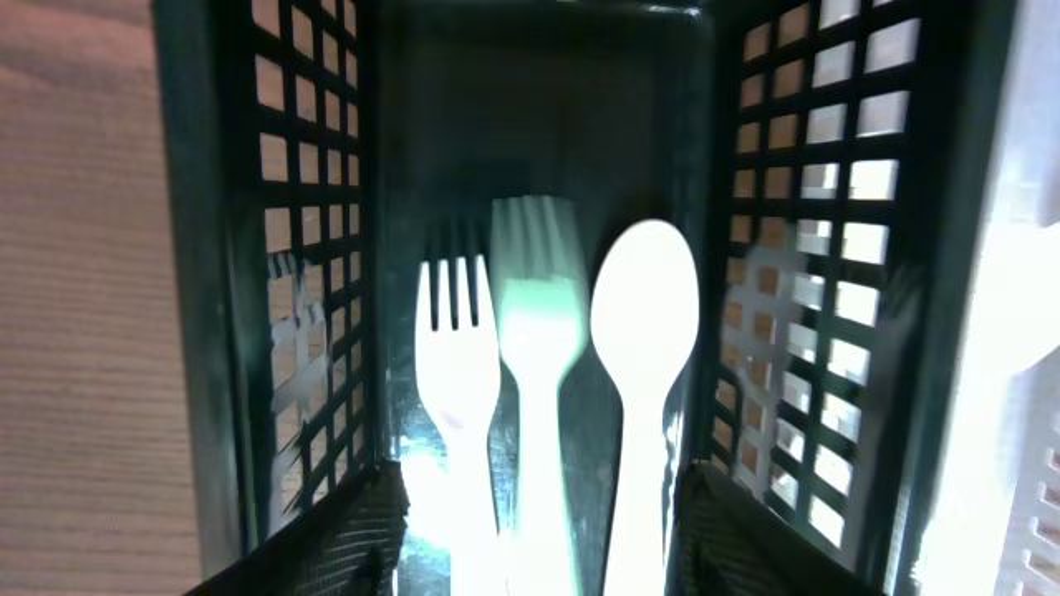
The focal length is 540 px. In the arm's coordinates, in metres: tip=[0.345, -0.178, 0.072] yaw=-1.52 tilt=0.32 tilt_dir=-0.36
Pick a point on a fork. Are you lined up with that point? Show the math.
Fork: pixel (457, 365)
Going straight down, the gripper lands at: (500, 374)
Error right in the picture: about -0.012 m
Error up in the picture: about 0.003 m
Picture right, in the arm's axes = (cos(yaw), sin(yaw)) = (cos(-1.52), sin(-1.52)) = (0.051, -0.999)
Picture up, in the arm's axes = (-sin(yaw), cos(yaw)) = (0.999, 0.051)
Move = error right * picture right + error up * picture up = -0.012 * (0.051, -0.999) + 0.003 * (0.999, 0.051) = (0.002, 0.012) m
New position = tip + move = (0.345, -0.178) + (0.002, 0.012) = (0.347, -0.166) m
Length of the move = sqrt(0.002^2 + 0.012^2) = 0.012 m
Lined up (within 0.02 m)? 0.012 < 0.02, so yes
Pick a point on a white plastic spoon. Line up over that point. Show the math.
White plastic spoon: pixel (646, 297)
Going straight down, the gripper lands at: (500, 374)
Error right in the picture: about 0.043 m
Error up in the picture: about 0.024 m
Picture right, in the arm's axes = (cos(yaw), sin(yaw)) = (cos(-1.52), sin(-1.52)) = (0.051, -0.999)
Picture up, in the arm's axes = (-sin(yaw), cos(yaw)) = (0.999, 0.051)
Move = error right * picture right + error up * picture up = 0.043 * (0.051, -0.999) + 0.024 * (0.999, 0.051) = (0.026, -0.042) m
New position = tip + move = (0.345, -0.178) + (0.026, -0.042) = (0.371, -0.220) m
Length of the move = sqrt(0.026^2 + (-0.042)^2) = 0.049 m
Lined up before moving (within 0.02 m)? 0.049 >= 0.02, so no
